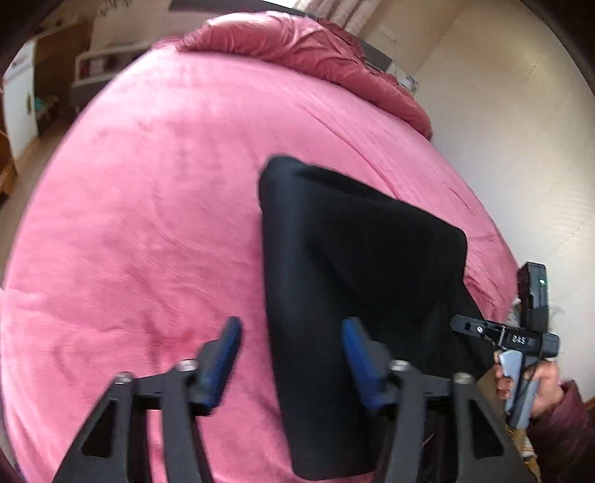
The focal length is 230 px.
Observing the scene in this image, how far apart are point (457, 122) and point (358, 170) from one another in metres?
2.047

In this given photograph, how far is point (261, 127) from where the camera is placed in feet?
1.071

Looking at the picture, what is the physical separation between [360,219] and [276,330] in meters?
0.107

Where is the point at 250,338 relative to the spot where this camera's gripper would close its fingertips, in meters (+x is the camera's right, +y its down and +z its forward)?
(-0.033, 0.026, 0.036)

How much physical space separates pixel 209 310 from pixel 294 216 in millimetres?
96

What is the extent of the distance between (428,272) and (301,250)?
15.2cm

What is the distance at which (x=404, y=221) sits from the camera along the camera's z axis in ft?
0.648

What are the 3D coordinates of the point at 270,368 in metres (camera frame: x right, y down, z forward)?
(-0.017, 0.084, 0.160)

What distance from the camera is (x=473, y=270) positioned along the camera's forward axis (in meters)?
0.406

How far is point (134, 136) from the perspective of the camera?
22.2 centimetres

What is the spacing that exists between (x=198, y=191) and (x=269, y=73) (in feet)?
2.204

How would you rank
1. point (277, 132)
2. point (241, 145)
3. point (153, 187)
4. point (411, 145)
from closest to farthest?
point (153, 187)
point (241, 145)
point (277, 132)
point (411, 145)

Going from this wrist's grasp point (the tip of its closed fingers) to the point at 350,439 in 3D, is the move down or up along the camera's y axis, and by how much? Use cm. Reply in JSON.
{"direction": "down", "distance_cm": 7.9}

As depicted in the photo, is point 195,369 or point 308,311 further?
point 308,311

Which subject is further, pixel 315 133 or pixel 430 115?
pixel 430 115

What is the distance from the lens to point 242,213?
21.9 cm

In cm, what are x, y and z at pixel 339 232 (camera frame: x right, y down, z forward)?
(3.5, -2.0, 16.7)

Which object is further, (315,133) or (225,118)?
(315,133)

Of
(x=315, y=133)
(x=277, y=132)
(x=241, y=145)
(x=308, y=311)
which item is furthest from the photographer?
(x=315, y=133)

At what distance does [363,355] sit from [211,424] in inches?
4.77

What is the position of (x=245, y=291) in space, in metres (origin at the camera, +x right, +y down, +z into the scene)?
(-0.039, 0.027, 0.184)

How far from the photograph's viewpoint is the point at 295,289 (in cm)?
14.2

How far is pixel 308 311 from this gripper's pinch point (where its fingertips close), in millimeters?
12

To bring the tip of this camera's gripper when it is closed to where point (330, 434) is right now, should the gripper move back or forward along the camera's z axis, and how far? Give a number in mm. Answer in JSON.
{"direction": "back", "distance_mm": 23}

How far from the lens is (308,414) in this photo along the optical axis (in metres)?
0.114

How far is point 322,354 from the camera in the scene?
0.129m

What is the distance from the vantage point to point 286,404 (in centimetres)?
12.4
